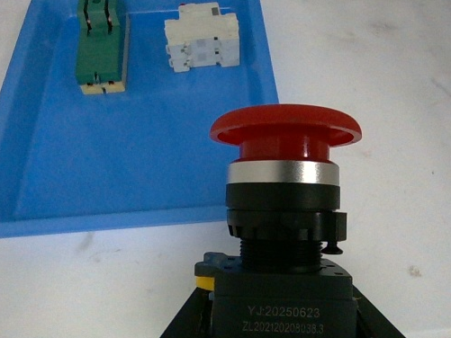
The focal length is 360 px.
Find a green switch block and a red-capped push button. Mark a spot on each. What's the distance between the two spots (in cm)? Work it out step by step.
Green switch block: pixel (102, 47), depth: about 36.4 cm
Red-capped push button: pixel (270, 132), depth: about 7.9 cm
Difference in the image plane: about 20.7 cm
Depth difference = 36.4 - 7.9 = 28.5 cm
Total distance = sqrt(difference in the image plane^2 + depth difference^2) = sqrt(20.7^2 + 28.5^2) = 35.2 cm
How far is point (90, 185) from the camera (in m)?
0.323
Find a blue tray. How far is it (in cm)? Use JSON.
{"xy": [72, 162], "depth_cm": 33.5}
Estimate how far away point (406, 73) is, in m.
0.395
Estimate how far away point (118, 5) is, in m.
0.387
